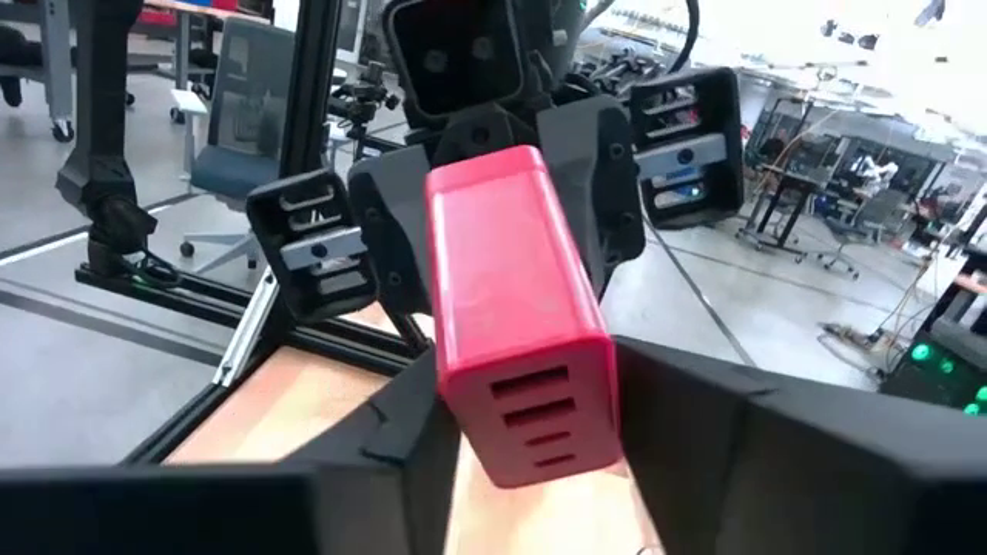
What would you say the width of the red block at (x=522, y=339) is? 2.6 cm
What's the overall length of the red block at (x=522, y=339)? 6.8 cm
